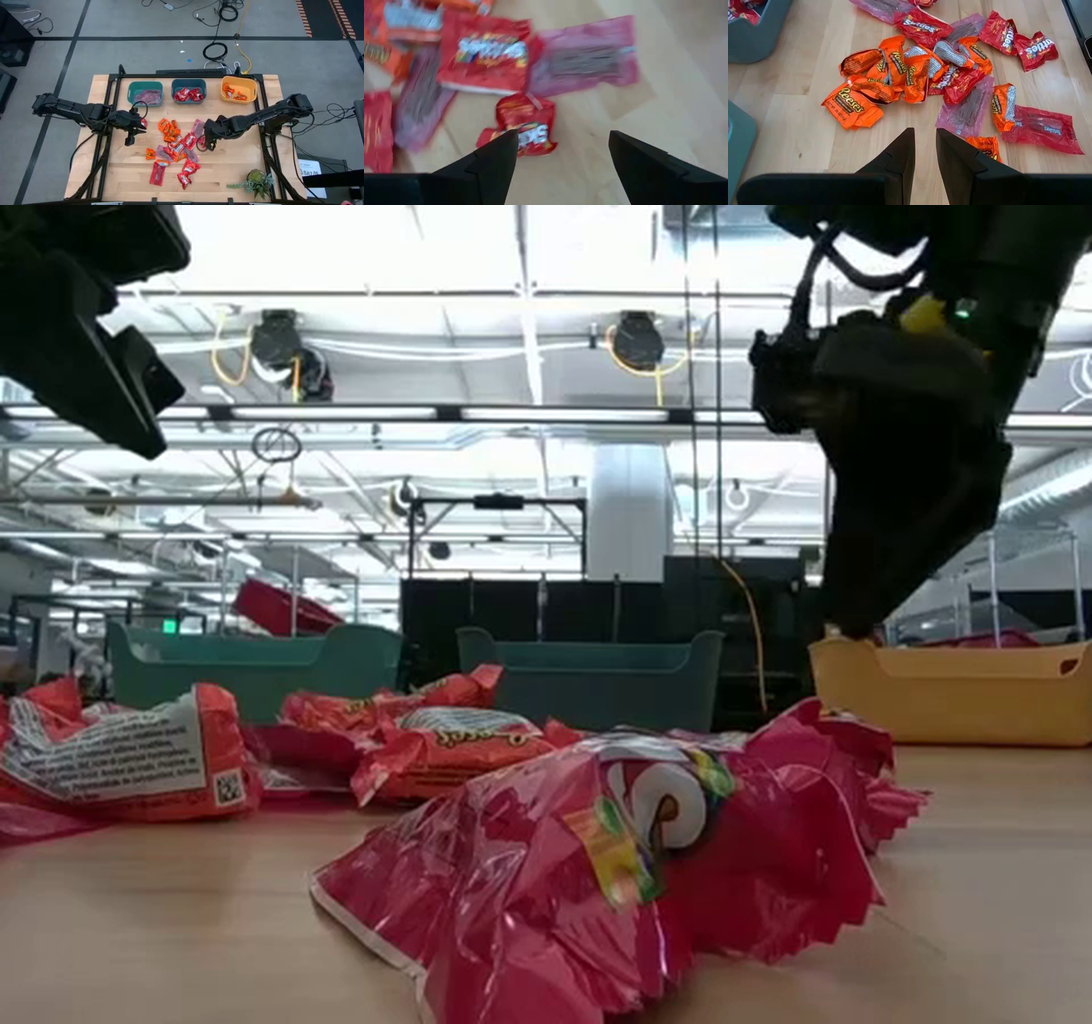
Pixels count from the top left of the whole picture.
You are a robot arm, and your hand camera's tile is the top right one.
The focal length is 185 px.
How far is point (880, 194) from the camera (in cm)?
3.5
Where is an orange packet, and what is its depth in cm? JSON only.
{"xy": [850, 105], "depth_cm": 24.4}
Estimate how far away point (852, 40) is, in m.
0.302
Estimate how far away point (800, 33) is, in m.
0.298
